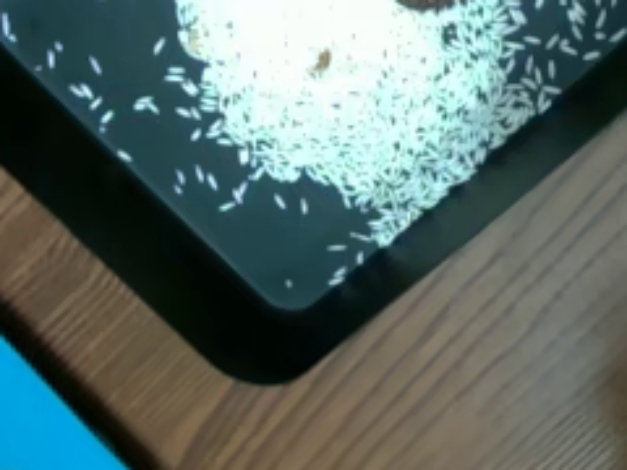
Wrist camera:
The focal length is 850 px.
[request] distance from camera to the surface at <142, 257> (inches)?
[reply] The depth is 13.1 in.
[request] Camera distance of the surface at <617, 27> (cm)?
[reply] 27.8 cm from the camera.
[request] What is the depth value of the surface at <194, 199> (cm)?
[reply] Approximately 34.3 cm.
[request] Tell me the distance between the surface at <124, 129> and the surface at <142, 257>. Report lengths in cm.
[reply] I get 5.0 cm.
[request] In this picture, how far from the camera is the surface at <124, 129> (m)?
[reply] Its depth is about 0.339 m.
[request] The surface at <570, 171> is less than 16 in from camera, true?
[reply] yes
